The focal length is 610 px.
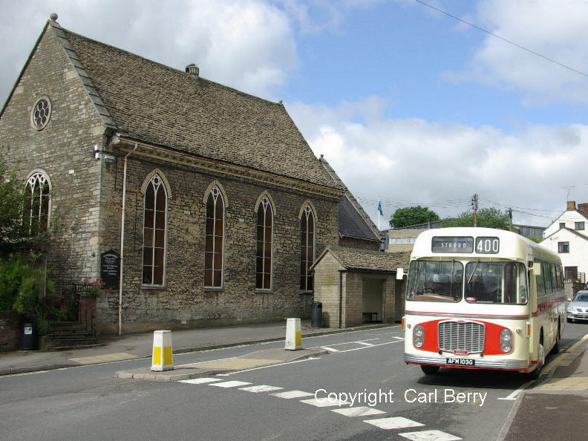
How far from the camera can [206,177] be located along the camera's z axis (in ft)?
85.6

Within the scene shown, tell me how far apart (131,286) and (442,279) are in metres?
14.2

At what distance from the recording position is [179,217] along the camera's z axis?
24.7 metres

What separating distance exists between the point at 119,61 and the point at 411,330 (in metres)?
20.6

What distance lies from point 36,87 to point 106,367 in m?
15.2

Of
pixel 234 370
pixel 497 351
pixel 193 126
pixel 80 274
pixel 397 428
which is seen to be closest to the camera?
pixel 397 428

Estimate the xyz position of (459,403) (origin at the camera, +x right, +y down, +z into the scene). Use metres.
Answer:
(2.72, 3.00, 9.92)

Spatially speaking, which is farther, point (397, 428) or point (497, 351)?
point (497, 351)

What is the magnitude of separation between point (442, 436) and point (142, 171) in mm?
18185

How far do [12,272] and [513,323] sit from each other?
15.1 m

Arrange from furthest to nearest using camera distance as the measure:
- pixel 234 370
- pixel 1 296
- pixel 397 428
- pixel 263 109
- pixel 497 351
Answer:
pixel 263 109 > pixel 1 296 > pixel 234 370 > pixel 497 351 > pixel 397 428

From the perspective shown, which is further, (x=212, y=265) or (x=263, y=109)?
(x=263, y=109)

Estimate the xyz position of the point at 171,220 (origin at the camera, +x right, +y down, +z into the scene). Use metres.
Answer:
(-4.93, -0.01, 24.34)

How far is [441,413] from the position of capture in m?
9.14

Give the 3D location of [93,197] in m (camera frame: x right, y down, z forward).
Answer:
(-7.35, -0.86, 22.28)

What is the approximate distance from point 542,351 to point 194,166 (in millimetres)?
16586

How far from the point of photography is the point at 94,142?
2265 cm

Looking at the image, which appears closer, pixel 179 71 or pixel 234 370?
pixel 234 370

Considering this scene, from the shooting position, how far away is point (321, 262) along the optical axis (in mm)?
27654

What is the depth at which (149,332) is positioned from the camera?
22.9 metres

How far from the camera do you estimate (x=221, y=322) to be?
26.2 metres

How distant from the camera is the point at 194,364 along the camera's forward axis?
14700 mm

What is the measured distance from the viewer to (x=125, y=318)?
22.3m
